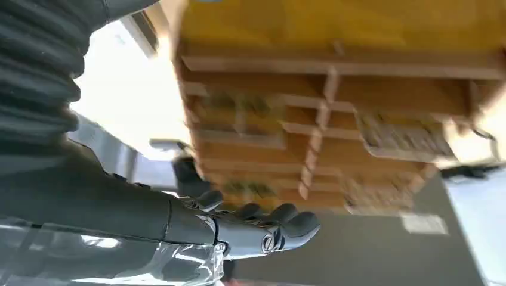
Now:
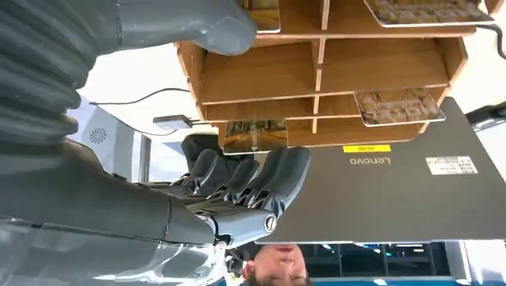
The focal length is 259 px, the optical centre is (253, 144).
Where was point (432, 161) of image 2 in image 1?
[408, 218]
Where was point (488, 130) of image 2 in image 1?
[462, 185]
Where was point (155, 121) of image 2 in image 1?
[151, 142]
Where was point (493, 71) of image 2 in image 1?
[469, 141]
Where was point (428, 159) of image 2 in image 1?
[404, 216]
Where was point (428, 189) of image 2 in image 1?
[401, 246]
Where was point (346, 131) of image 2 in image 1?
[331, 197]
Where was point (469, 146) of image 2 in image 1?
[443, 207]
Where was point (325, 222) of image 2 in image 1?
[303, 268]
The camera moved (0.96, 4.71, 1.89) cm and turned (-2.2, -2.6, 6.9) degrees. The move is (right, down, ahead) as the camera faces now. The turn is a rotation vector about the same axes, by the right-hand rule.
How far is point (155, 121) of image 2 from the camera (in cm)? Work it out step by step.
In image 1: (151, 142)
Lens distortion: small
Without the rotation = (151, 142) rotated by (2.2, 2.6, -6.9) degrees = (164, 144)
Shift in y = 144 - 121 = 23 px
Pixels from centre = 144 - 144 = 0 px
Depth = (focal length * move down - pixels from centre * move ahead) / shift = (259 * 4.71 - 0 * 1.89) / 23 = (1219.89 - 0) / 23 = 1219.89 / 23 = 53.0 cm
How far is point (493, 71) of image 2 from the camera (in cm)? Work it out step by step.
In image 1: (469, 141)
Lens distortion: small
Without the rotation = (469, 141) rotated by (2.2, 2.6, -6.9) degrees = (488, 103)
Shift in y = 103 - 71 = 32 px
Pixels from centre = 103 - 144 = -41 px
Depth = (focal length * move down - pixels from centre * move ahead) / shift = (259 * 4.71 - (-41) * 1.89) / 32 = (1219.89 - (-77.49)) / 32 = 1297.38 / 32 = 40.5 cm
